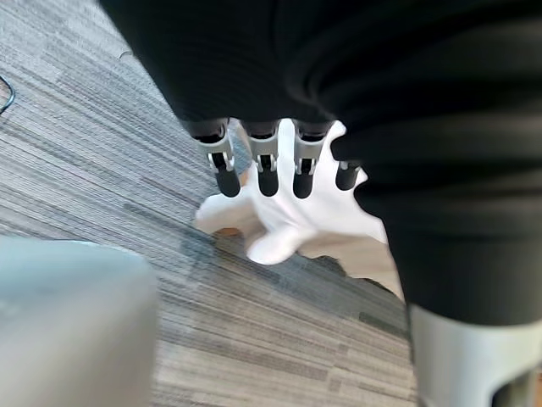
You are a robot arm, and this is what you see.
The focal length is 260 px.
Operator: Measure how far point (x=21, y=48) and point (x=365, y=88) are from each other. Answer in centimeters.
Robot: 70.6 cm
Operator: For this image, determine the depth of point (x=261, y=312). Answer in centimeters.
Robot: 61.8 cm
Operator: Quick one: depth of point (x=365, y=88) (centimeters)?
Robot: 5.1 cm
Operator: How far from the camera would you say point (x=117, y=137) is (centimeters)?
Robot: 52.2 cm
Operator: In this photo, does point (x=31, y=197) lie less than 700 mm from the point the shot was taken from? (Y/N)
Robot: Y
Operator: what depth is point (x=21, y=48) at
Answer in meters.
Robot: 0.468 m
